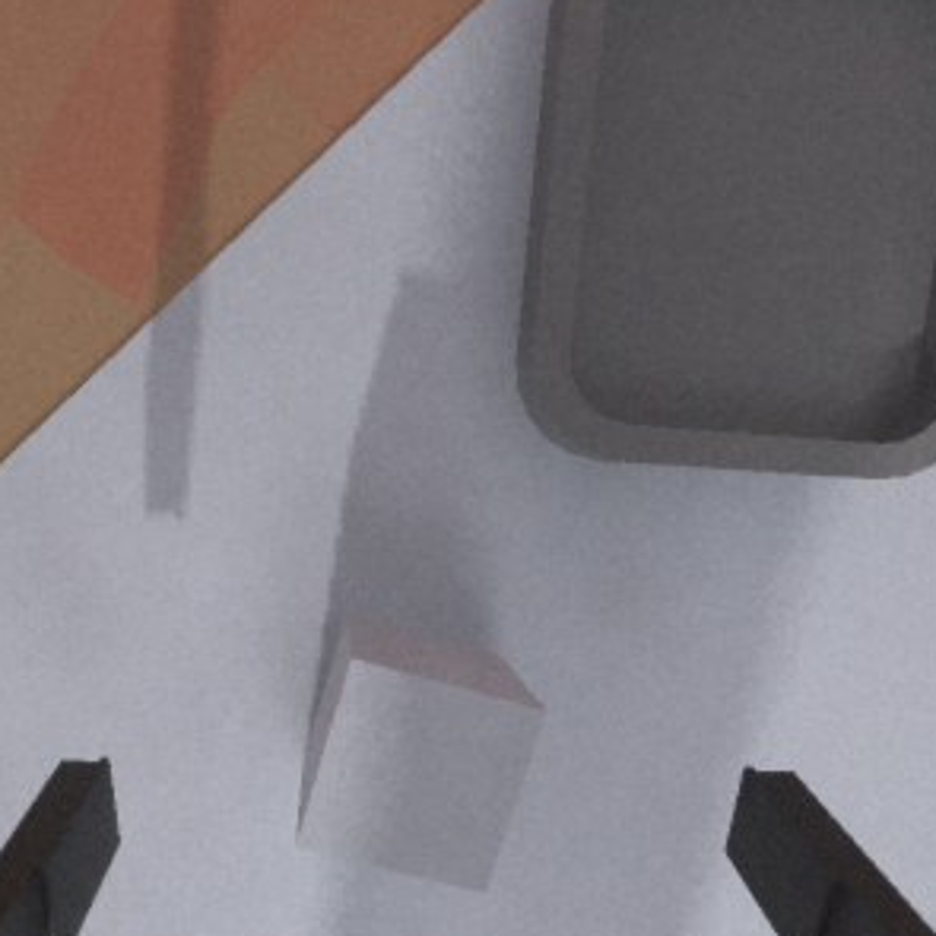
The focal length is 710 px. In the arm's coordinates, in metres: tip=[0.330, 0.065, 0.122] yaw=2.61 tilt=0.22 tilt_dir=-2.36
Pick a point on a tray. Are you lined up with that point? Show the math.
Tray: pixel (778, 169)
Going straight down, the gripper lands at: (404, 732)
Gap right in the image ≈ 0.072 m
Gap up in the image ≈ 0.118 m
Image right, in the arm's axes = (cos(yaw), sin(yaw)) = (cos(2.61), sin(2.61)) = (-0.862, 0.507)
Image up, in the arm's axes = (-sin(yaw), cos(yaw)) = (-0.507, -0.862)
Move = gap right * image right + gap up * image up = 0.072 * (-0.862, 0.507) + 0.118 * (-0.507, -0.862) = (-0.122, -0.065) m
Goal = tip + move = (0.330, 0.065) + (-0.122, -0.065) = (0.208, 0.000) m
Distance to move = sqrt((-0.122)^2 + (-0.065)^2) = 0.138 m
Lined up (within 0.02 m)? 0.138 >= 0.02, so no
